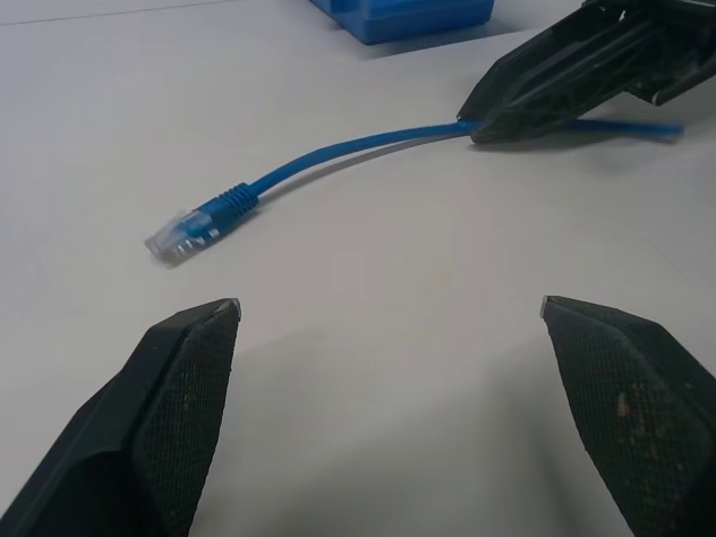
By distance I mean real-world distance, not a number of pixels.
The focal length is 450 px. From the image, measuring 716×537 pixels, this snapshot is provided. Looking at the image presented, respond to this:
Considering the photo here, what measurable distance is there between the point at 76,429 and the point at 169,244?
9.9 cm

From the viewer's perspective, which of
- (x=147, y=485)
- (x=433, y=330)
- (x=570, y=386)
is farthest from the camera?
(x=433, y=330)

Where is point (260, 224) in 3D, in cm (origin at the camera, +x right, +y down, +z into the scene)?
(-3.6, -1.6, 16.7)

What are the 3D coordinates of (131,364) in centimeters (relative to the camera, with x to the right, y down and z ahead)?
(-3.5, 1.5, 6.9)

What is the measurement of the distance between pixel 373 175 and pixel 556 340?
0.365 ft

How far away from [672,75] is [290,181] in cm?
16.0

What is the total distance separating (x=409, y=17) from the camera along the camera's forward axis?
27.2 centimetres

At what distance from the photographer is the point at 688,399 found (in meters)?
0.06

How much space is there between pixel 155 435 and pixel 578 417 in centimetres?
7.5

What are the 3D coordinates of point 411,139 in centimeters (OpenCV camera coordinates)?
(2.4, -5.8, 20.1)

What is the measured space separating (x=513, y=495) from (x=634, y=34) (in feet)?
0.58

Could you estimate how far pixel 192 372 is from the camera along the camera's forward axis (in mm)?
75

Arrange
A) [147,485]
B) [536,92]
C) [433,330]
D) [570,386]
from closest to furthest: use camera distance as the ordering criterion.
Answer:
[147,485], [570,386], [433,330], [536,92]

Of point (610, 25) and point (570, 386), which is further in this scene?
point (610, 25)

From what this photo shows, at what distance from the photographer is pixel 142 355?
7.1 centimetres

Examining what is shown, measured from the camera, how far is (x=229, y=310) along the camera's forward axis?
0.10 meters

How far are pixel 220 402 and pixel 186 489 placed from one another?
0.070ft

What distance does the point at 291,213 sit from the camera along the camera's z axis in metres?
0.17

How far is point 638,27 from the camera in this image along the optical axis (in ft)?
0.57

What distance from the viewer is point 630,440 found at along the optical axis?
0.229 ft

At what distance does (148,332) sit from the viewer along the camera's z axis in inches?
3.00

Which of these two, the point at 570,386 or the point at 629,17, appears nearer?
the point at 570,386

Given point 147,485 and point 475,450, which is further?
point 475,450
